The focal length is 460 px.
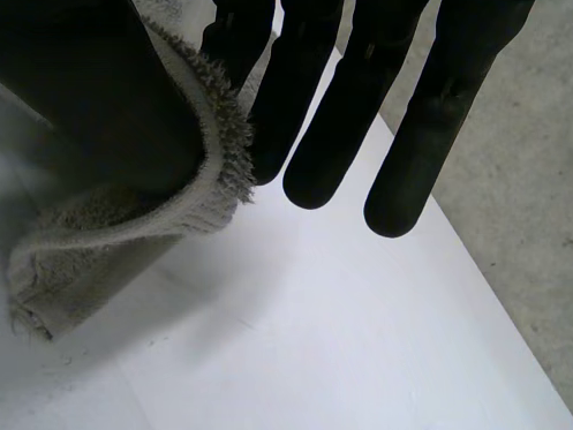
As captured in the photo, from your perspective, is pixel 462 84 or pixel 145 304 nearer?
pixel 462 84

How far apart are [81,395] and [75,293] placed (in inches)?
1.30

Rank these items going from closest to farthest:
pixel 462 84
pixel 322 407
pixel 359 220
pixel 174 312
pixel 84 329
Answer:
pixel 462 84 < pixel 84 329 < pixel 174 312 < pixel 322 407 < pixel 359 220

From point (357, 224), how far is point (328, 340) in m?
0.136

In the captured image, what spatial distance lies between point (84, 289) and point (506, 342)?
52.5cm

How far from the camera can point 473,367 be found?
40.9 centimetres

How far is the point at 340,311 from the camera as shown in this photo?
0.918ft

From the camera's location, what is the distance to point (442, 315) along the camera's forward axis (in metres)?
0.415

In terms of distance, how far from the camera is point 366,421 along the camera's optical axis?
9.63 inches

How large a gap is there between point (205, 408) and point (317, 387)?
0.075 metres

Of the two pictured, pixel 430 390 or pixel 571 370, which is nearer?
pixel 430 390

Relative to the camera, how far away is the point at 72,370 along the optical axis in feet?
0.449

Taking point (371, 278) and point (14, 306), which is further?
point (371, 278)

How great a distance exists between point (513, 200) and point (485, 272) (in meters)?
0.103

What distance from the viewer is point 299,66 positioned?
0.431ft

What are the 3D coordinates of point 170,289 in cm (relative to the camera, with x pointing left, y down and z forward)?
(4.8, 3.1, 18.4)

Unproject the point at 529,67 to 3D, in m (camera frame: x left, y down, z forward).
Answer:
(-0.286, -0.174, 0.558)

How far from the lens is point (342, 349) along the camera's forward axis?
26.0cm

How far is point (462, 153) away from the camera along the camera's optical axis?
23.99 inches

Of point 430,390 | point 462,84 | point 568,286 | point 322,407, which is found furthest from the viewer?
point 568,286

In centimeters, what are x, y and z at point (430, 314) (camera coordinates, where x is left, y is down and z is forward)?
(-12.2, 8.4, 39.4)

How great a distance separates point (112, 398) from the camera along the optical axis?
0.468 ft

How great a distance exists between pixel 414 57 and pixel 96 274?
56.1 cm
